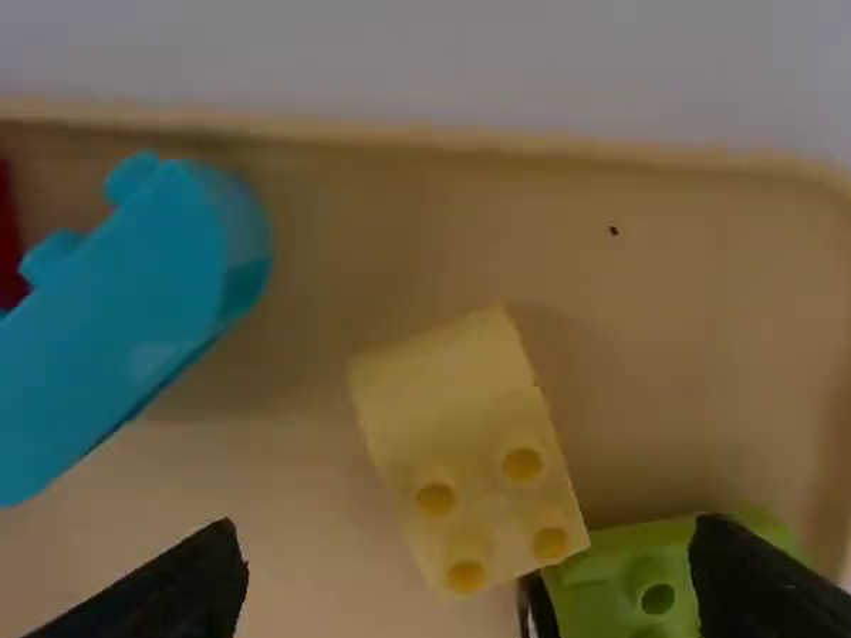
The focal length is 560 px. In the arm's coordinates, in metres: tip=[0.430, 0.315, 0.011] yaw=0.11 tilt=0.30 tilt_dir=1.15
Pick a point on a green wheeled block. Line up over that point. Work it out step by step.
Green wheeled block: pixel (647, 604)
Going straight down, the gripper lands at: (462, 522)
Gap right in the image ≈ 0.038 m
Gap up in the image ≈ -0.022 m
Image right, in the arm's axes = (cos(yaw), sin(yaw)) = (cos(0.11), sin(0.11)) = (0.994, 0.110)
Image up, in the arm's axes = (-sin(yaw), cos(yaw)) = (-0.110, 0.994)
Move = gap right · image right + gap up · image up = 0.038 · (0.994, 0.110) + (-0.022) · (-0.110, 0.994) = (0.040, -0.018) m
Goal = tip + move = (0.430, 0.315) + (0.040, -0.018) = (0.470, 0.297) m
Length of the move = √(0.040² + (-0.018)²) = 0.044 m
Already lined up (within 0.02 m)? 0.044 ≥ 0.02, so no
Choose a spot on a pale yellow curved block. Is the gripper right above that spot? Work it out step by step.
Pale yellow curved block: pixel (476, 455)
Going straight down, the gripper lands at: (462, 522)
Gap right in the image ≈ 0.002 m
Gap up in the image ≈ 0.013 m
Image right, in the arm's axes = (cos(yaw), sin(yaw)) = (cos(0.11), sin(0.11)) = (0.994, 0.110)
Image up, in the arm's axes = (-sin(yaw), cos(yaw)) = (-0.110, 0.994)
Move = gap right · image right + gap up · image up = 0.002 · (0.994, 0.110) + 0.013 · (-0.110, 0.994) = (0.001, 0.013) m
Goal = tip + move = (0.430, 0.315) + (0.001, 0.013) = (0.431, 0.328) m
Length of the move = √(0.001² + 0.013²) = 0.013 m
Lined up (within 0.02 m)? 0.013 < 0.02, so yes
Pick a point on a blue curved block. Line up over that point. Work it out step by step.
Blue curved block: pixel (129, 314)
Going straight down, the gripper lands at: (462, 522)
Gap right in the image ≈ -0.048 m
Gap up in the image ≈ 0.041 m
Image right, in the arm's axes = (cos(yaw), sin(yaw)) = (cos(0.11), sin(0.11)) = (0.994, 0.110)
Image up, in the arm's axes = (-sin(yaw), cos(yaw)) = (-0.110, 0.994)
Move = gap right · image right + gap up · image up = -0.048 · (0.994, 0.110) + 0.041 · (-0.110, 0.994) = (-0.052, 0.035) m
Goal = tip + move = (0.430, 0.315) + (-0.052, 0.035) = (0.378, 0.350) m
Length of the move = √((-0.052)² + 0.035²) = 0.063 m
Already lined up (within 0.02 m)? 0.063 ≥ 0.02, so no
